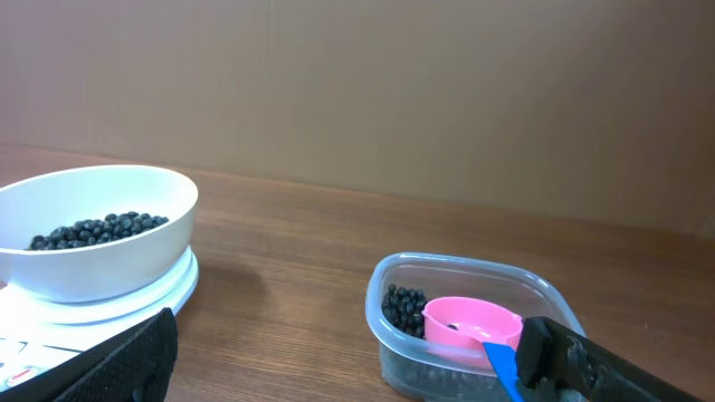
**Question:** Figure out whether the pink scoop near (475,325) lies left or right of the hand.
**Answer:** Right

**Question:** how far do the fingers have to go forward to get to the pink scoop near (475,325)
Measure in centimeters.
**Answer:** Around 16.6 centimeters

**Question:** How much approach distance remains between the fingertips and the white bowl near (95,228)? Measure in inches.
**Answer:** Around 9.2 inches

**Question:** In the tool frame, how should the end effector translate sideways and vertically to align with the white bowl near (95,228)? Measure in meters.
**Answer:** Left: 0.254 meters and down: 0.100 meters

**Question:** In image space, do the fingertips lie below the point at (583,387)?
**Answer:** No

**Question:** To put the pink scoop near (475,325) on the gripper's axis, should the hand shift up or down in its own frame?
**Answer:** Down

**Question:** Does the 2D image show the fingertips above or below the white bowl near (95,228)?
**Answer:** Below

